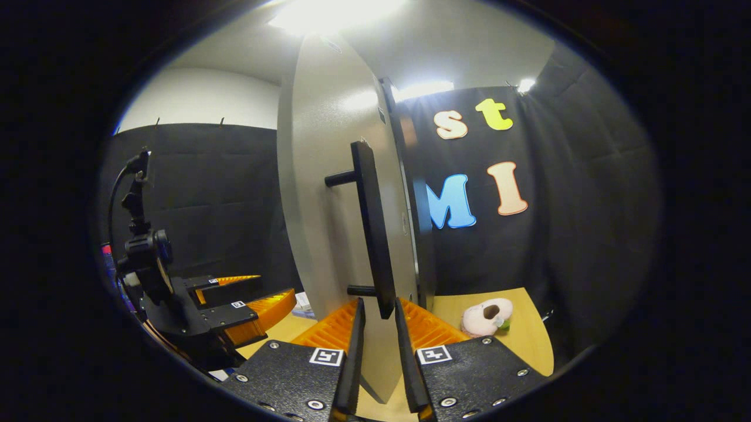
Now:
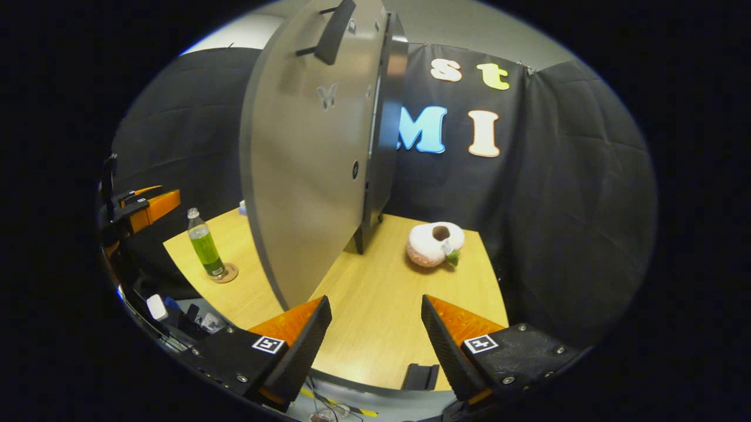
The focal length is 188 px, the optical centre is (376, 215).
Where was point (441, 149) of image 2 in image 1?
[473, 220]
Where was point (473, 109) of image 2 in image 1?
[490, 164]
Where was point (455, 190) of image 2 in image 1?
[495, 255]
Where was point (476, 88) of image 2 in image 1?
[484, 137]
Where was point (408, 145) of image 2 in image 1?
[440, 225]
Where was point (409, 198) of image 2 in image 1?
[453, 275]
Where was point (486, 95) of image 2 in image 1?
[496, 142]
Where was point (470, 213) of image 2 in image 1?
[513, 273]
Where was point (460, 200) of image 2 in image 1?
[502, 263]
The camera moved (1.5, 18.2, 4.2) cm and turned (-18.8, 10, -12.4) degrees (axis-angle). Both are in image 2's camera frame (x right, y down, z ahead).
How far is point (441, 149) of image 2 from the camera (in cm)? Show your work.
In image 1: (473, 220)
Lens distortion: too large to triangulate
Depth ≈ 76.9 cm
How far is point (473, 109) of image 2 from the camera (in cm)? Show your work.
In image 1: (490, 164)
Lens distortion: too large to triangulate
Depth ≈ 68.7 cm
